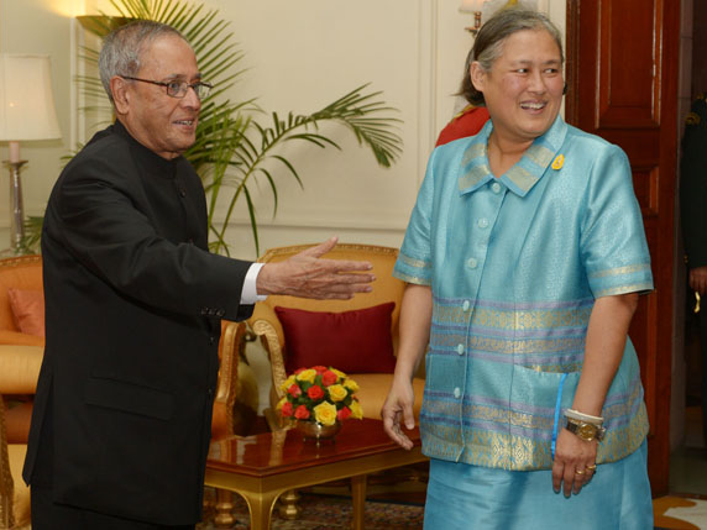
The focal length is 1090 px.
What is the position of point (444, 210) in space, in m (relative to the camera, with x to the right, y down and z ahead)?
(0.18, -0.11, 2.21)

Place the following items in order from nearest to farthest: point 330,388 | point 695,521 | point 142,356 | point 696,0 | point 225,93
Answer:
point 142,356 → point 330,388 → point 695,521 → point 225,93 → point 696,0

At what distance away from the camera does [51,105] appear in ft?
15.0

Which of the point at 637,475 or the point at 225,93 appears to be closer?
the point at 637,475

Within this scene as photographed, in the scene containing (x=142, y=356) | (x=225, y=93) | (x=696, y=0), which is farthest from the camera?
(x=696, y=0)

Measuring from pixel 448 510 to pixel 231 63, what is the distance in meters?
3.68

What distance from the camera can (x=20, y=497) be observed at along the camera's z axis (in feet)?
11.1

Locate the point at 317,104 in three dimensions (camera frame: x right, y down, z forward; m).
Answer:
(-0.18, -0.80, 5.44)

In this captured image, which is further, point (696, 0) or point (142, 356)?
point (696, 0)

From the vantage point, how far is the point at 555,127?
7.03 feet

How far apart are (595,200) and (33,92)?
3.07 meters

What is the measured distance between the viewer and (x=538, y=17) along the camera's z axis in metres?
2.14

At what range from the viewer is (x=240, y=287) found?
1.86 metres

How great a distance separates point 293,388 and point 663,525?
5.57ft

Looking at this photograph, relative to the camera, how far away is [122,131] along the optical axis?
2125 mm

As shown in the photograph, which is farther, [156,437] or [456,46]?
[456,46]

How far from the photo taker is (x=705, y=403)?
562 cm

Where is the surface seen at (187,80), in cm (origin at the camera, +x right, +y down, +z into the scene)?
(-32, -36, 212)

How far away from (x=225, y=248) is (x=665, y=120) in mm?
2077

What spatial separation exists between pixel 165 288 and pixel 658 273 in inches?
124

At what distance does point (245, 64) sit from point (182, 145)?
3.49m

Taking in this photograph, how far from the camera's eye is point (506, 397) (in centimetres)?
206

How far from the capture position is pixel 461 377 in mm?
2116
